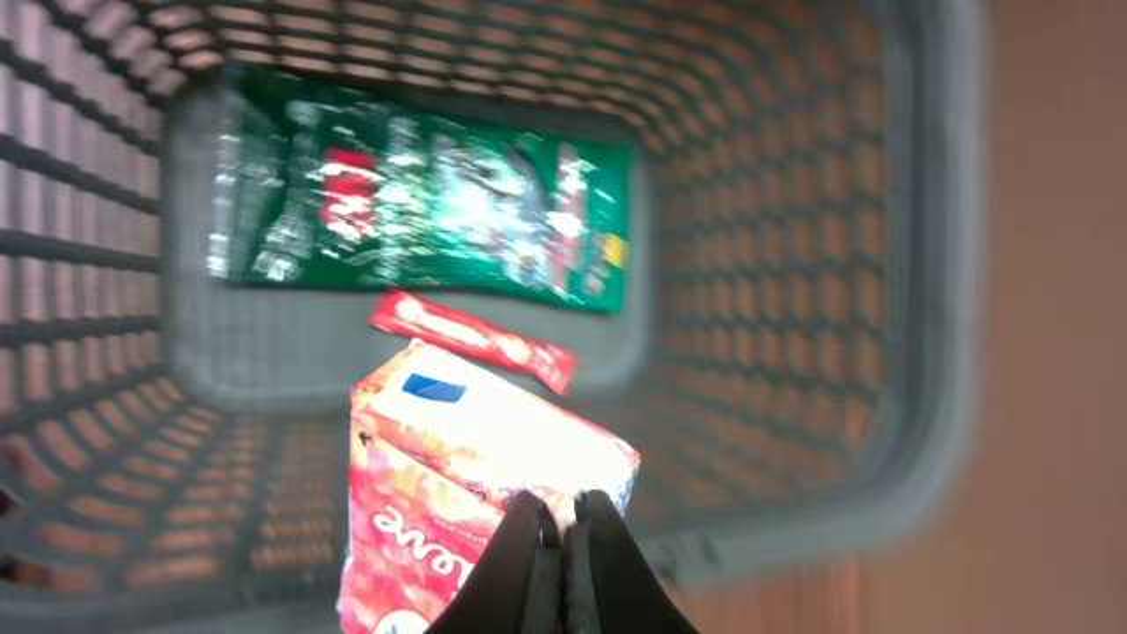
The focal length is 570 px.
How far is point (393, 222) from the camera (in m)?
0.399
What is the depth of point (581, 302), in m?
0.449
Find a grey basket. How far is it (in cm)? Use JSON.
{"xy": [777, 370], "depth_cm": 36.3}
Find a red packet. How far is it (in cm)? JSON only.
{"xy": [409, 316], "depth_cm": 40.9}
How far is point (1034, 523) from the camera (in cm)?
48.4
